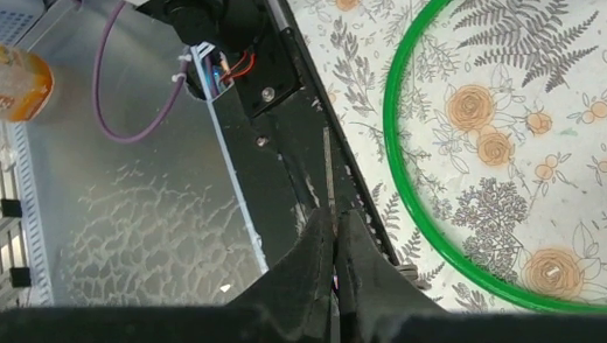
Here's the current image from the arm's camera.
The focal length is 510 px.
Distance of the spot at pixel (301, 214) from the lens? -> 48.9 centimetres
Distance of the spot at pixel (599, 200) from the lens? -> 35.0 centimetres
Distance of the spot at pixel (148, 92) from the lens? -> 64.2 centimetres
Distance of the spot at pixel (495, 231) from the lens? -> 38.9 centimetres
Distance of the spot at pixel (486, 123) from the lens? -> 40.4 centimetres
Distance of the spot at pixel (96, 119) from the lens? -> 69.6 centimetres
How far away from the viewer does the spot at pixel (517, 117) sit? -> 39.0 centimetres
